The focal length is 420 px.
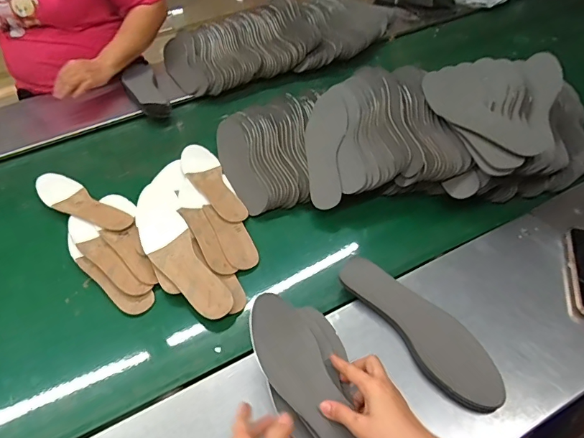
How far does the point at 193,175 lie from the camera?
84.3 centimetres

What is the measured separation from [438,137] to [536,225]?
21.6 cm

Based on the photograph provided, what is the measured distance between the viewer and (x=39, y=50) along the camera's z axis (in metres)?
1.029

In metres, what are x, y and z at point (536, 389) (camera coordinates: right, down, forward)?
(0.303, 0.212, 0.532)

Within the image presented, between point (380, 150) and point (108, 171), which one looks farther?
point (108, 171)

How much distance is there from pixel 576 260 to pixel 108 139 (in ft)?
3.124

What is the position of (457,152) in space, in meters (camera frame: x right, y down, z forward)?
(0.285, -0.115, 0.732)

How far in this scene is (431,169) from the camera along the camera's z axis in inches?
28.97

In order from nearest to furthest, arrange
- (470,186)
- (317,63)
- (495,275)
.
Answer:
(495,275), (470,186), (317,63)

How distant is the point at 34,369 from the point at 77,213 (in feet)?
0.978

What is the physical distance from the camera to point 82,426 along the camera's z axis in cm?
52.5

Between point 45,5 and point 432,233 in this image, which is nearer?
point 432,233

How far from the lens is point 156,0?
104.8cm

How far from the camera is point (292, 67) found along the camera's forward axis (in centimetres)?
108.1

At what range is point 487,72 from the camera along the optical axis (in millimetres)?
785

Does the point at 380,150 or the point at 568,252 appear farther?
the point at 380,150

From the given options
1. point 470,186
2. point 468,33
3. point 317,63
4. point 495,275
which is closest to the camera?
point 495,275

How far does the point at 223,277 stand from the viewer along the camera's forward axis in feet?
2.178

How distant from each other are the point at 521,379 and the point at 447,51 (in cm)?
97.8

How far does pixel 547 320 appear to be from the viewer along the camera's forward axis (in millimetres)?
593

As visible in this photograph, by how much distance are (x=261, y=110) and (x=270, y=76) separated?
0.232 metres

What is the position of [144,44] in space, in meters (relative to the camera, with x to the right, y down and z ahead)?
(-0.376, -0.447, 1.052)

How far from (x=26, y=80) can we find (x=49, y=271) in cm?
66.3
